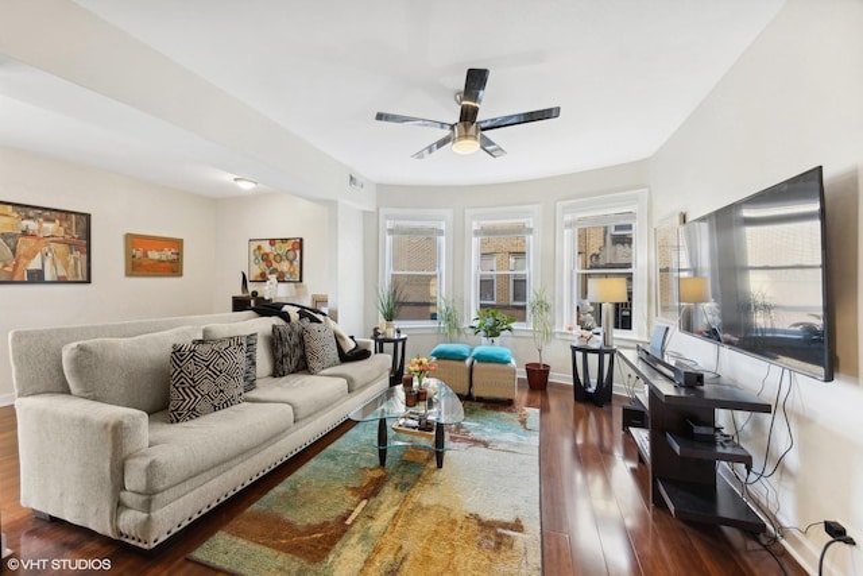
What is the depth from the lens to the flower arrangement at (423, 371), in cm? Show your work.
Edges: (420, 357), (420, 387)
True size across the line of sight ≈ 22.3 cm
Size in pixels = 387 − 357 = 30 px
Focal length ≈ 350 px
Distance = focal length × true size ÷ size in pixels = 350 × 22.3 ÷ 30 = 260.2 cm
